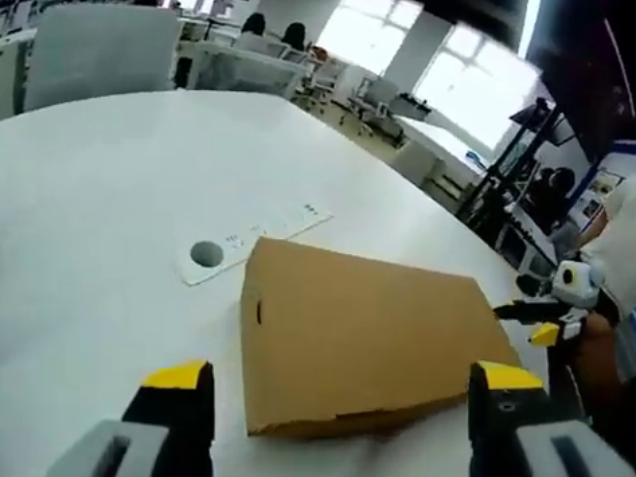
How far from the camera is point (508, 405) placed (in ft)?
0.213

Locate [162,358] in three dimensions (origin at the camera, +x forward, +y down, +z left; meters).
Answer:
(0.206, 0.104, 0.139)

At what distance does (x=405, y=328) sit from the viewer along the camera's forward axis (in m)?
0.228

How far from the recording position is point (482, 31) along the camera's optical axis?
326.4 centimetres

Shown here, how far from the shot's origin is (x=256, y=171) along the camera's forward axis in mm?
496

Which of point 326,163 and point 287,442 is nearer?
point 287,442

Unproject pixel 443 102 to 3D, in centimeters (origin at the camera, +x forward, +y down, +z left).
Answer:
(417.0, -237.7, -213.3)

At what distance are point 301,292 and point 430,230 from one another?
51.0cm

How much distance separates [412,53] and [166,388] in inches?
217.84

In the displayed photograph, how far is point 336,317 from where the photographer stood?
0.689ft

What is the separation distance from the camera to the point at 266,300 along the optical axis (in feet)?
0.641

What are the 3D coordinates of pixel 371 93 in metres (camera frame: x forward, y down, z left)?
(4.418, -2.536, -0.904)

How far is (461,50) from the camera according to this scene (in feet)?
11.969

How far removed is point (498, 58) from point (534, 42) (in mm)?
826

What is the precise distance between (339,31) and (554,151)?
4.541 m

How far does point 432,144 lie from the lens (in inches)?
76.13

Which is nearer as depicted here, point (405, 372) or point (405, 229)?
point (405, 372)

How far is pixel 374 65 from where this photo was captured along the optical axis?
4.504 metres

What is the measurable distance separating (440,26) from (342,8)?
6.568 ft

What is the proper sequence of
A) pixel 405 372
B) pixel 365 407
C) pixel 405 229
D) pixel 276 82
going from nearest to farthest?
pixel 365 407 → pixel 405 372 → pixel 405 229 → pixel 276 82

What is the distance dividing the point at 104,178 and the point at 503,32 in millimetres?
5468

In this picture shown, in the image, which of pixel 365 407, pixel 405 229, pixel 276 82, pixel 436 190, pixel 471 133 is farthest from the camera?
pixel 471 133
